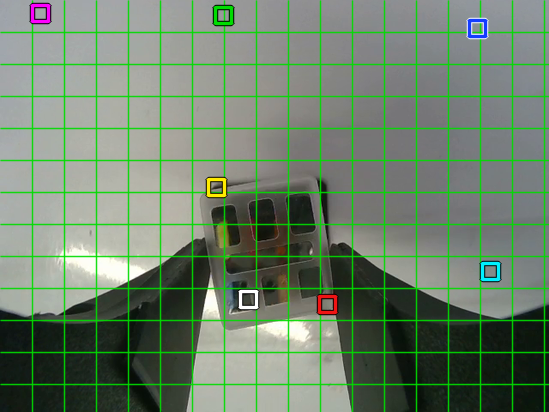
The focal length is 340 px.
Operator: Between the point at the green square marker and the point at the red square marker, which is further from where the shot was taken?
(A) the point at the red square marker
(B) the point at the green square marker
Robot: B
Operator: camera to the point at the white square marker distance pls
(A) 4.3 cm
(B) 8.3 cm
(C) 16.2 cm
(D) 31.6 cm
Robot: C
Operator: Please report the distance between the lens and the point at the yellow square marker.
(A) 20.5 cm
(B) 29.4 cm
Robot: A
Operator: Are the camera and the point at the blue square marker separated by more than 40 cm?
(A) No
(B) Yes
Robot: A
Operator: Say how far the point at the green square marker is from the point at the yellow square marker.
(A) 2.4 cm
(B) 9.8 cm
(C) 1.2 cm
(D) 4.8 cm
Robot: B
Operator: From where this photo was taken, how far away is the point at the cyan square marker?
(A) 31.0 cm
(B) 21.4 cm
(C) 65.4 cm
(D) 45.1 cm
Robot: B
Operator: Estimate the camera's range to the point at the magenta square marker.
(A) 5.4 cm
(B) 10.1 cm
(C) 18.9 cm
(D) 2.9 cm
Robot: C
